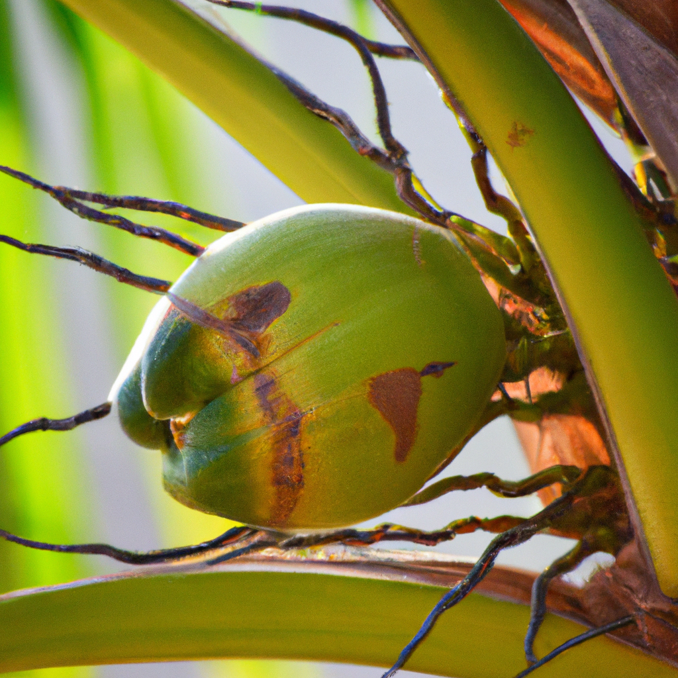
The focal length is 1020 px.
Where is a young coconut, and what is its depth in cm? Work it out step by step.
Position in the image: (313, 367)
Endpoints: (137, 441), (486, 294)
Span in pixels = √((486 − 137)² + (441 − 294)²) = 379 px
Actual span ≈ 20.0 cm
Distance from the camera = focal length × actual span ÷ span in pixels = 1020 × 20.0 ÷ 379 = 53.8 cm
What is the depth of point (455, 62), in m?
0.506
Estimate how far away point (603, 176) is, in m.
0.507
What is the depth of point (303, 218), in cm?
56.7
